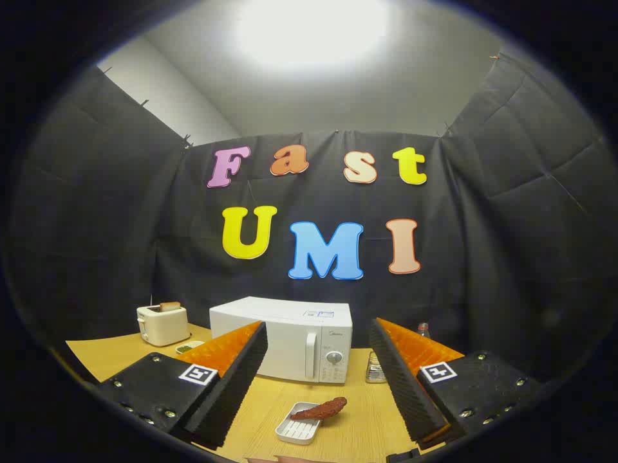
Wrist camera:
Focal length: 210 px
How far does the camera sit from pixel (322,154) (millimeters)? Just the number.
1143
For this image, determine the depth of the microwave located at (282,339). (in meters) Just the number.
0.474
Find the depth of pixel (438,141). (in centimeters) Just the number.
103.7
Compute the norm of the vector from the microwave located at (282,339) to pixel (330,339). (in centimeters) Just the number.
12.5
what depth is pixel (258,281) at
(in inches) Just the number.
37.9
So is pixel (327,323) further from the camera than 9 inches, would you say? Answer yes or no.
Yes
